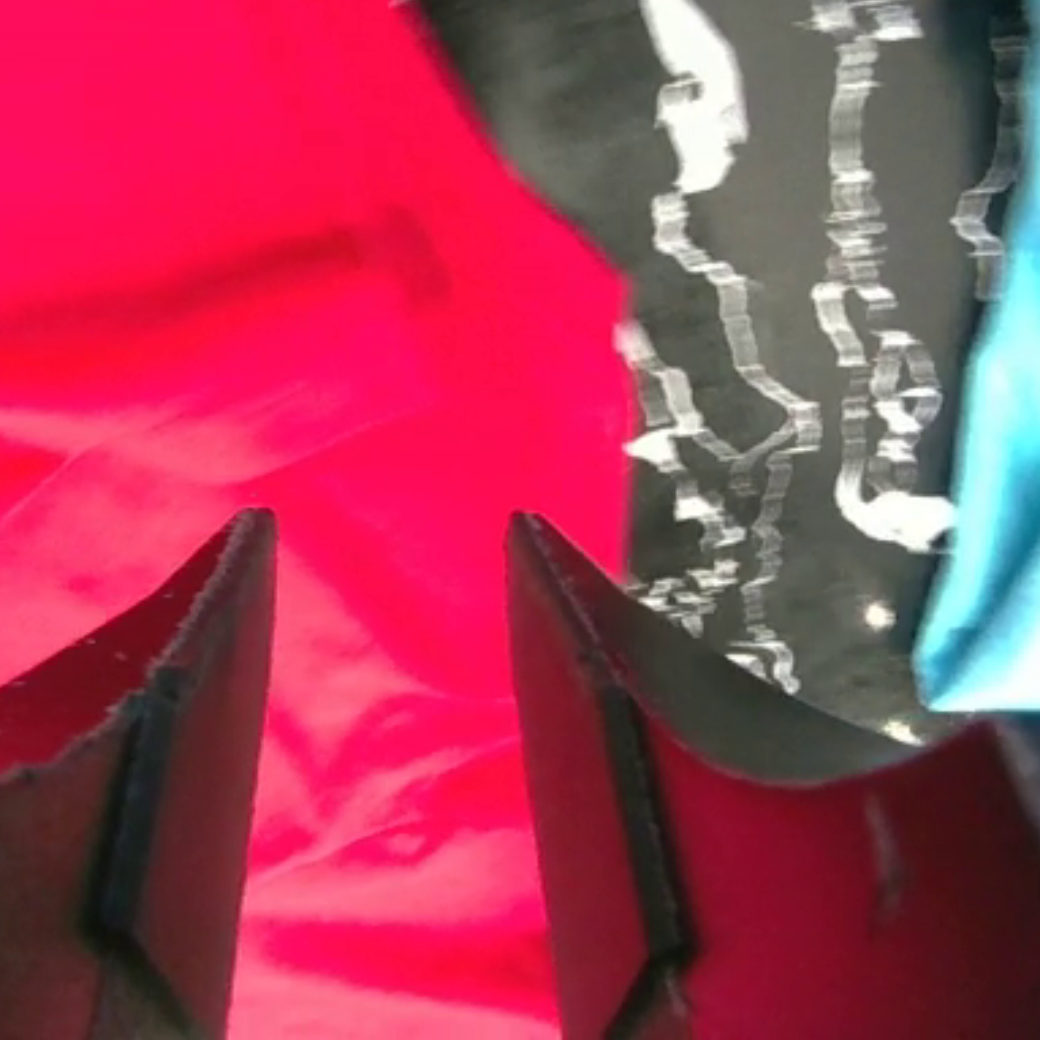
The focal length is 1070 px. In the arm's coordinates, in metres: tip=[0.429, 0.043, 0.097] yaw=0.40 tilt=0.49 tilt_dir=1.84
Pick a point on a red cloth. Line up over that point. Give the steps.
Red cloth: pixel (12, 205)
Where the gripper would land: (364, 341)
Error right in the image ≈ -0.068 m
Error up in the image ≈ 0.031 m
Image right, in the arm's axes = (cos(yaw), sin(yaw)) = (cos(0.40), sin(0.40)) = (0.921, 0.389)
Image up, in the arm's axes = (-sin(yaw), cos(yaw)) = (-0.389, 0.921)
Move = error right * image right + error up * image up = -0.068 * (0.921, 0.389) + 0.031 * (-0.389, 0.921) = (-0.075, 0.002) m
Goal = tip + move = (0.429, 0.043) + (-0.075, 0.002) = (0.354, 0.045) m
Distance to move = sqrt((-0.075)^2 + 0.002^2) = 0.075 m
Already lined up (within 0.02 m)? 0.075 >= 0.02, so no
